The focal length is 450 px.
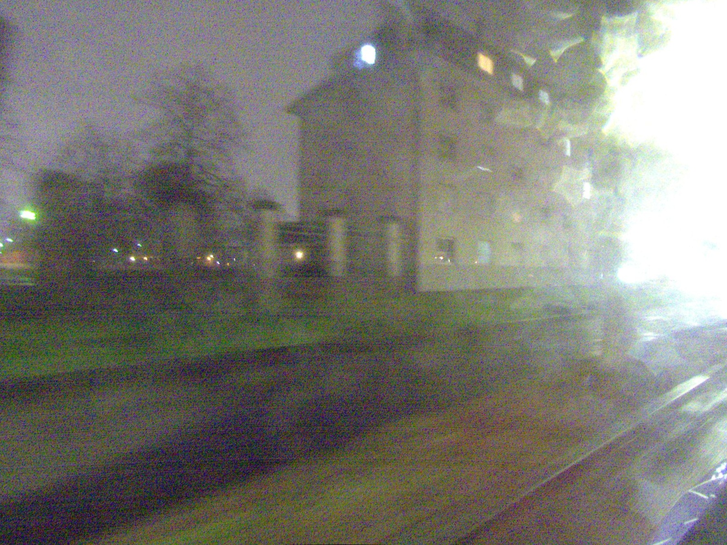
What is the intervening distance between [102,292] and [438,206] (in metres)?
16.3

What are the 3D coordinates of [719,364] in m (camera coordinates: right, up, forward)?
(5.51, -1.37, 7.32)

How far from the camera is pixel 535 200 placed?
30.9 metres

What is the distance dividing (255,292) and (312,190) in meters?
14.3

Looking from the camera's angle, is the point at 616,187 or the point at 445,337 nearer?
the point at 616,187

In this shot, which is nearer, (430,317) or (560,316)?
(430,317)

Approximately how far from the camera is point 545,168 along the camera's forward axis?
3187 cm

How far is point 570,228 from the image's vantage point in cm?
3443

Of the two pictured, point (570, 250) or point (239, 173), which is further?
point (239, 173)

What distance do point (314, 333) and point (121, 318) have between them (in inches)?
189

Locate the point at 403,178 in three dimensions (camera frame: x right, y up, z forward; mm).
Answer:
(2048, 4702, 23572)

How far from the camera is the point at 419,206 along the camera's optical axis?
22793 millimetres

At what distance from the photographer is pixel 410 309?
45.8 ft

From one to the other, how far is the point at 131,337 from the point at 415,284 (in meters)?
16.7

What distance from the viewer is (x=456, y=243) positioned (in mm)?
24964

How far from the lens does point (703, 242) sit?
54.7 meters

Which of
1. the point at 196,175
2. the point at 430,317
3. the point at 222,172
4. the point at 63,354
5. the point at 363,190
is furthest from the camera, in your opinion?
the point at 222,172

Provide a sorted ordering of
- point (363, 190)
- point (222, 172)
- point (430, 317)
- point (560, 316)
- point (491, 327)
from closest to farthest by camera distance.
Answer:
1. point (491, 327)
2. point (430, 317)
3. point (560, 316)
4. point (363, 190)
5. point (222, 172)

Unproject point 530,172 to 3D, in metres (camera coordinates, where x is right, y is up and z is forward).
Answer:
(10.95, 6.37, 30.27)

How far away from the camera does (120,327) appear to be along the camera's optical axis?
8.80 meters

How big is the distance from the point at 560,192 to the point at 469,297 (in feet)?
59.8

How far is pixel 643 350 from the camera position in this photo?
8079mm

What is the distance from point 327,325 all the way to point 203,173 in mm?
26290
